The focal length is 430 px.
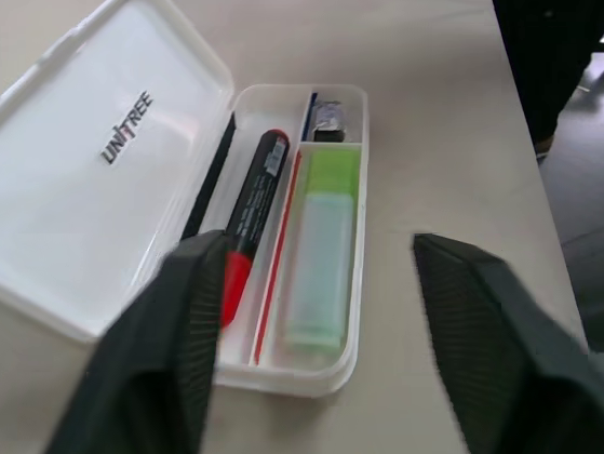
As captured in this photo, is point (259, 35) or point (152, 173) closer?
point (152, 173)

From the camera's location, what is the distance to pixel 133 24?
0.23 metres

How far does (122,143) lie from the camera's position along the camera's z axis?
0.20 m

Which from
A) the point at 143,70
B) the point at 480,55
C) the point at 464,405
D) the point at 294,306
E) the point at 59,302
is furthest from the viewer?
the point at 480,55

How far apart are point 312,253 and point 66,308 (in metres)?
0.10

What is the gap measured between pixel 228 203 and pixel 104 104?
0.08 metres

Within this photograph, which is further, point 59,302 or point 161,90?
point 161,90

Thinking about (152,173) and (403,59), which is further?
(403,59)

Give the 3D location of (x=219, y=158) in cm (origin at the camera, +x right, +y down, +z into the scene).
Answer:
(-4.8, -4.0, 24.9)

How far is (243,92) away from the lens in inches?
11.29

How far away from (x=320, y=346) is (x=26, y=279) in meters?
0.11

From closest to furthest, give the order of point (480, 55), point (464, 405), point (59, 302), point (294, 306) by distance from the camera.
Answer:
point (464, 405), point (59, 302), point (294, 306), point (480, 55)

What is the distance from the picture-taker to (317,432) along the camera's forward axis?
155 mm

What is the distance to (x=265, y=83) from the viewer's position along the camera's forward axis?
0.32 meters

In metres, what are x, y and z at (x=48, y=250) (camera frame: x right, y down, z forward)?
(-0.095, 0.009, 0.157)

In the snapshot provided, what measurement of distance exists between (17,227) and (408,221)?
0.17 metres

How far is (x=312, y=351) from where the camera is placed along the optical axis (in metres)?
0.17

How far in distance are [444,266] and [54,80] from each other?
0.582ft

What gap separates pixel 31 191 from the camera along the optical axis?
158 millimetres

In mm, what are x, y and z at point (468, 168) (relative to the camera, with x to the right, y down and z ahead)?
(95, -34, 245)

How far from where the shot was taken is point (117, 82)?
0.21 m

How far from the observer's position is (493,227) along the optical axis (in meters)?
0.21

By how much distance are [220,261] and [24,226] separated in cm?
9.4
